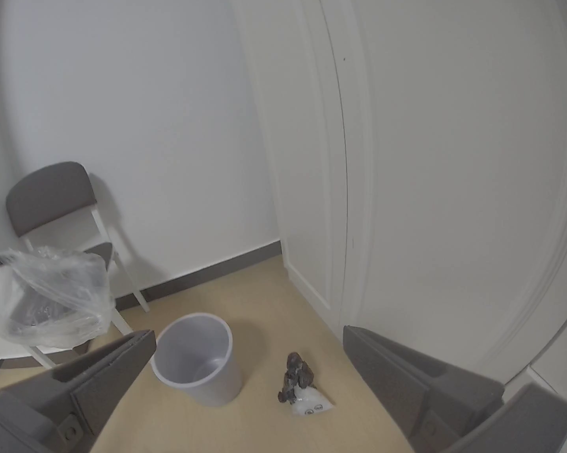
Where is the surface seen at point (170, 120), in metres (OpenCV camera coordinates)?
(-0.434, -0.430, 0.670)

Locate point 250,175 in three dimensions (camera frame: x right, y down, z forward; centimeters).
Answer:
(-14.9, -23.8, 92.6)

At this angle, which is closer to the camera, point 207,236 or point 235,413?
point 235,413

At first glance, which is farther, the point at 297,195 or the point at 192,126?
the point at 192,126

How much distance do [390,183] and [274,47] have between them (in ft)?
1.379

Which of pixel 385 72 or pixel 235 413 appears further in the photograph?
pixel 235 413

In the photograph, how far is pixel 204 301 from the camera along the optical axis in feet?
2.946

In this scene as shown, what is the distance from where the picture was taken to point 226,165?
85.4 centimetres

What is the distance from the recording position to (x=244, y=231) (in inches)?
40.25

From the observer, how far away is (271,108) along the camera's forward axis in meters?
0.539

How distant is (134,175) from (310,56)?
2.488 feet

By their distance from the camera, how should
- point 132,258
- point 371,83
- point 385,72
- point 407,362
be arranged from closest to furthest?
point 407,362 → point 385,72 → point 371,83 → point 132,258

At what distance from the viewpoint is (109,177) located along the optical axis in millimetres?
622

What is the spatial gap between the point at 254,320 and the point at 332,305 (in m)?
0.347

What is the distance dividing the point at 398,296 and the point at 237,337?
23.87 inches

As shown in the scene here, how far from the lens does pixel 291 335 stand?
714mm

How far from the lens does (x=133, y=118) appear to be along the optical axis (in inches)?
23.43

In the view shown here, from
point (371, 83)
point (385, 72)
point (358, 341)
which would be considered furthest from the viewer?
point (371, 83)

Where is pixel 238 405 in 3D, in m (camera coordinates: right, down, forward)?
(-0.113, 0.550, 0.483)

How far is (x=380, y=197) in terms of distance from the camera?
0.335 m

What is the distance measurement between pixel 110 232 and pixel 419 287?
1065mm

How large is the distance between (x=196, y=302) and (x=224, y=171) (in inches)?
25.27

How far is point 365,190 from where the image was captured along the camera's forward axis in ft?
1.179
